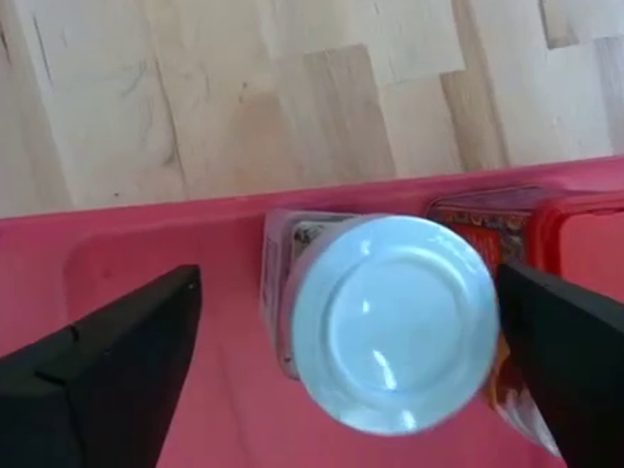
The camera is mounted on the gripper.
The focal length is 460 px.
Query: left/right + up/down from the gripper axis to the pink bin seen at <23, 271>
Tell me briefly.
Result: You'd move 12 centimetres to the left and 3 centimetres down.
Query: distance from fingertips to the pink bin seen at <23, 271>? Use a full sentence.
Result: Measured at the fingertips, my distance to the pink bin seen at <23, 271> is 14 centimetres.
